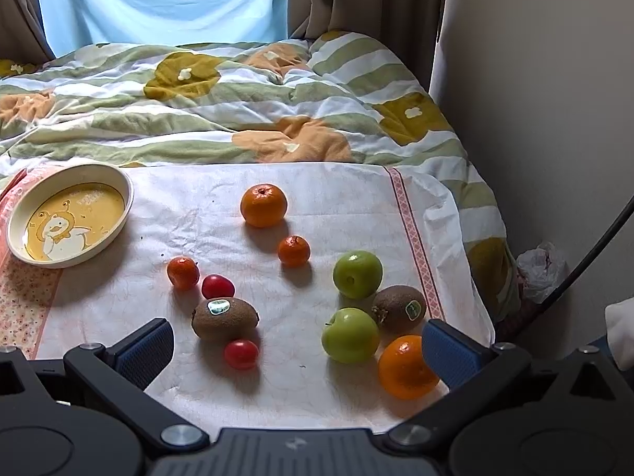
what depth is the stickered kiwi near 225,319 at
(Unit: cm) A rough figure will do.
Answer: Roughly 37cm.
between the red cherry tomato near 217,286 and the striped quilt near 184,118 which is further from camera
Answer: The striped quilt.
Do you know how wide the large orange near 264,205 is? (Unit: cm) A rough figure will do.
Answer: Roughly 6cm.
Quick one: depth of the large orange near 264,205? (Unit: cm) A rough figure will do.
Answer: Roughly 48cm.
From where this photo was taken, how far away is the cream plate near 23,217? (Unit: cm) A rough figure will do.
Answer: Roughly 48cm.
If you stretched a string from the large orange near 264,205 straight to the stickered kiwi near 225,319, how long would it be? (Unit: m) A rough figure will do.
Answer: Roughly 0.16m.
